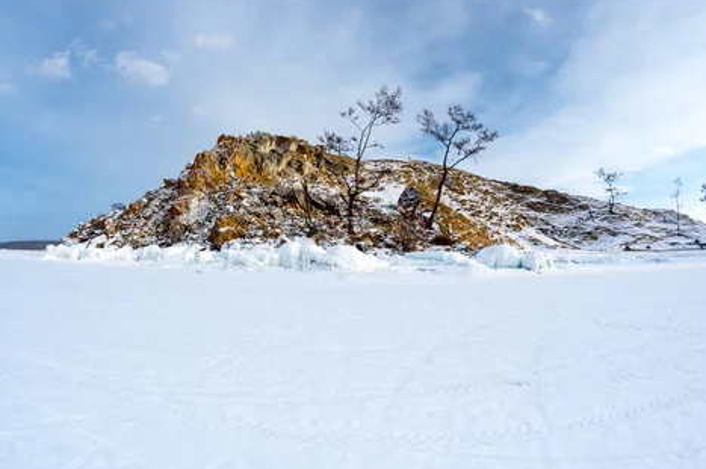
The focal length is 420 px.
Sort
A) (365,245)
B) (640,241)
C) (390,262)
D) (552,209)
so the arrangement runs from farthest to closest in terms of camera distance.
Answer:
(552,209) → (640,241) → (365,245) → (390,262)

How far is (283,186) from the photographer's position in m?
32.7

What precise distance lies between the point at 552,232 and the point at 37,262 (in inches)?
1943

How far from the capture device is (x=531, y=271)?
62.9 feet

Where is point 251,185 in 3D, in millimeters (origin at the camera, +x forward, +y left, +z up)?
(31478, 7747, 3734)

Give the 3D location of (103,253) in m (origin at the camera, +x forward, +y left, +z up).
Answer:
(23.96, 14.73, -1.12)

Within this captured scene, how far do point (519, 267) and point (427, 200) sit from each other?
15.5 metres

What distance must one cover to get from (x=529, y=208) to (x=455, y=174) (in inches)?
412

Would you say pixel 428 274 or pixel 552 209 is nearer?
pixel 428 274

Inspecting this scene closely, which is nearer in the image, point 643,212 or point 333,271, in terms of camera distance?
point 333,271

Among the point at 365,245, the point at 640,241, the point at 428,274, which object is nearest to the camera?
the point at 428,274

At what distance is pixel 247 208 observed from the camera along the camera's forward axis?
28.2 metres

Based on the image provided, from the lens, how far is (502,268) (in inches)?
777

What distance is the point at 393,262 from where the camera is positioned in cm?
2094

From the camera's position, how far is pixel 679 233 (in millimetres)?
50303

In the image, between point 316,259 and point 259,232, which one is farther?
point 259,232

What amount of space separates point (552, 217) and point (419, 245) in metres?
35.0

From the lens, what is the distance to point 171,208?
28753mm

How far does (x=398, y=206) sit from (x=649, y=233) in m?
33.9

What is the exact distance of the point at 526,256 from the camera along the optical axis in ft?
65.6

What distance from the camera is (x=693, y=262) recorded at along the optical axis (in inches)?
992

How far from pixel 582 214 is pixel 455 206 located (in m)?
22.9

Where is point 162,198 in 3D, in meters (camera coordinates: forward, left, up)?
(31.33, 14.61, 2.72)
